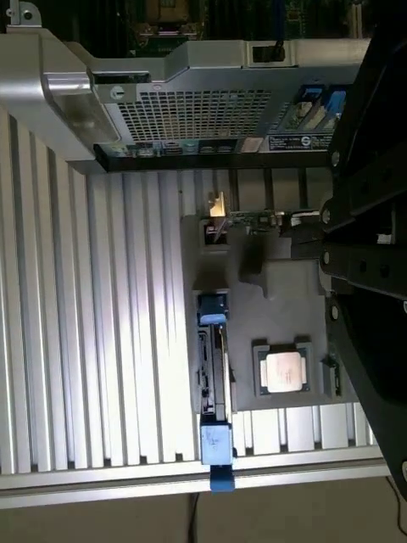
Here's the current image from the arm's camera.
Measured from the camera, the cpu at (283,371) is 34.8 cm away.
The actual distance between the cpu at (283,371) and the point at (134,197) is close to 24.5 cm.
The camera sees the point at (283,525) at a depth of 120.7 cm.
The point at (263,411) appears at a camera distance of 36.9 cm.
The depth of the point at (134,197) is 36.3 cm.
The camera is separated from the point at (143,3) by 34.6 cm.
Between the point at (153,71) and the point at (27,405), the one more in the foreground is the point at (153,71).
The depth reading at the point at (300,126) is 31.5 cm.
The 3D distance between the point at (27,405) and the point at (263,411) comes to 25.8 cm.
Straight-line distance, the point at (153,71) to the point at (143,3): 20.5 cm.
